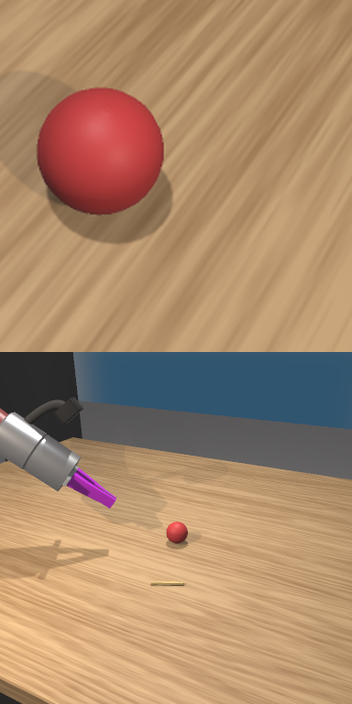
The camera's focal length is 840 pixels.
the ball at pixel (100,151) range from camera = 24.3 centimeters
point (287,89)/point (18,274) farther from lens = Point (287,89)
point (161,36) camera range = 32.7 centimeters
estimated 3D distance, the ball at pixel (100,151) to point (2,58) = 8.4 centimeters
